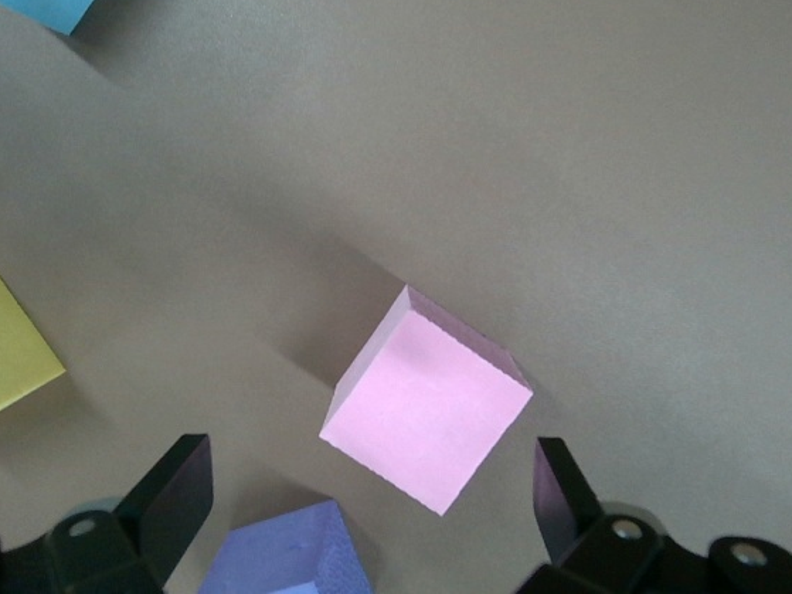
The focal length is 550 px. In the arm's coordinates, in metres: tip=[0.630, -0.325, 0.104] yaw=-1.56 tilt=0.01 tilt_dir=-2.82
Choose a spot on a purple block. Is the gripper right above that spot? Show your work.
Purple block: at (299, 552)
Where the gripper would land: (380, 406)
Gap right in the image ≈ -0.040 m
Gap up in the image ≈ -0.078 m
Image right, in the arm's axes = (cos(yaw), sin(yaw)) = (cos(-1.56), sin(-1.56)) = (0.011, -1.000)
Image up, in the arm's axes = (-sin(yaw), cos(yaw)) = (1.000, 0.011)
Move = gap right × image right + gap up × image up = -0.040 × (0.011, -1.000) + (-0.078) × (1.000, 0.011) = (-0.078, 0.039) m
New position = tip + move = (0.630, -0.325) + (-0.078, 0.039) = (0.552, -0.286) m
Length of the move = √((-0.078)² + 0.039²) = 0.087 m
Lined up (within 0.02 m)? 0.087 ≥ 0.02, so no
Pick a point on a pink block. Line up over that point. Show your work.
Pink block: at (428, 396)
Where the gripper would land: (380, 406)
Gap right in the image ≈ 0.019 m
Gap up in the image ≈ 0.004 m
Image right, in the arm's axes = (cos(yaw), sin(yaw)) = (cos(-1.56), sin(-1.56)) = (0.011, -1.000)
Image up, in the arm's axes = (-sin(yaw), cos(yaw)) = (1.000, 0.011)
Move = gap right × image right + gap up × image up = 0.019 × (0.011, -1.000) + 0.004 × (1.000, 0.011) = (0.004, -0.019) m
New position = tip + move = (0.630, -0.325) + (0.004, -0.019) = (0.634, -0.344) m
Length of the move = √(0.004² + (-0.019)²) = 0.019 m
Lined up before the move (within 0.02 m)? 0.019 < 0.02, so yes
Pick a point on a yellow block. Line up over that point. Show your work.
Yellow block: at (0, 359)
Where the gripper would land: (380, 406)
Gap right in the image ≈ -0.171 m
Gap up in the image ≈ 0.014 m
Image right, in the arm's axes = (cos(yaw), sin(yaw)) = (cos(-1.56), sin(-1.56)) = (0.011, -1.000)
Image up, in the arm's axes = (-sin(yaw), cos(yaw)) = (1.000, 0.011)
Move = gap right × image right + gap up × image up = -0.171 × (0.011, -1.000) + 0.014 × (1.000, 0.011) = (0.012, 0.171) m
New position = tip + move = (0.630, -0.325) + (0.012, 0.171) = (0.642, -0.154) m
Length of the move = √(0.012² + 0.171²) = 0.171 m
Lined up before the move (within 0.02 m)? 0.171 ≥ 0.02, so no
